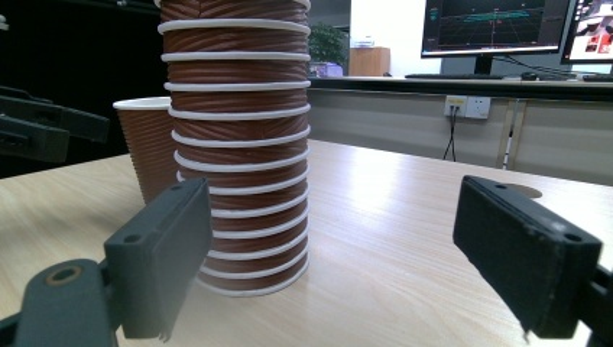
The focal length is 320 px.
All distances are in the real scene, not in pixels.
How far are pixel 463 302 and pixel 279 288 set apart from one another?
0.373 feet

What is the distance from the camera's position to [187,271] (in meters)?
0.082

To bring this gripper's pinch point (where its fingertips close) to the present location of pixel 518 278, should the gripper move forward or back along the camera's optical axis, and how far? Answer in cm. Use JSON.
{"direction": "back", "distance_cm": 4.0}

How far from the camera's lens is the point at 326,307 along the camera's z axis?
0.188 meters

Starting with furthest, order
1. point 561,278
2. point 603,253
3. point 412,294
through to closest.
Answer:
point 603,253, point 412,294, point 561,278

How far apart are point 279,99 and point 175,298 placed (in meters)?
0.120

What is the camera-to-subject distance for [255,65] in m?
0.159

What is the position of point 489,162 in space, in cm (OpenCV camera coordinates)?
(78.5, -4.4, 133.9)

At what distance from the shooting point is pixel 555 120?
1.161 m

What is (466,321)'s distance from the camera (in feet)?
0.579

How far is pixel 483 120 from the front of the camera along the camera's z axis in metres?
1.311

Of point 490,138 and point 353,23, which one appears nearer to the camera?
point 490,138

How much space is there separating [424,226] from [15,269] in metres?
0.323

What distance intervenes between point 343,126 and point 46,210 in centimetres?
148.9

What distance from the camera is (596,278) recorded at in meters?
0.065

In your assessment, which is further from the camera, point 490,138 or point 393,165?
point 490,138

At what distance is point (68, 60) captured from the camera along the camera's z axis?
1.033 meters

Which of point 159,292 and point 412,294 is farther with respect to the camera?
point 412,294

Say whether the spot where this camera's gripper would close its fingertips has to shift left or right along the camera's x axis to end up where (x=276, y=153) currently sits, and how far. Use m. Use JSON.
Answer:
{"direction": "left", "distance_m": 0.025}

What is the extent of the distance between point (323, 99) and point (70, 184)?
4.778 ft

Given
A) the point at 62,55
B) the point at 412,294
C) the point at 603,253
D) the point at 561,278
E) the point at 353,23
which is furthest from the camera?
the point at 353,23

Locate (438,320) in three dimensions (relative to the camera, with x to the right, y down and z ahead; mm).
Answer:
(76, 84, 178)

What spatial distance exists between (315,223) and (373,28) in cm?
466.0

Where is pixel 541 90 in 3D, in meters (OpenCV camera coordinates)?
(0.843, -0.296, 1.116)

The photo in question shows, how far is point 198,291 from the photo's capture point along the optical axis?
0.657 feet

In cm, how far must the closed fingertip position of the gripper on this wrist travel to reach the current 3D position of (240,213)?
8.1

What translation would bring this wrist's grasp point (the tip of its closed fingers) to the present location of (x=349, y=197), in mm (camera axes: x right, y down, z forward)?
(39, 21, 240)
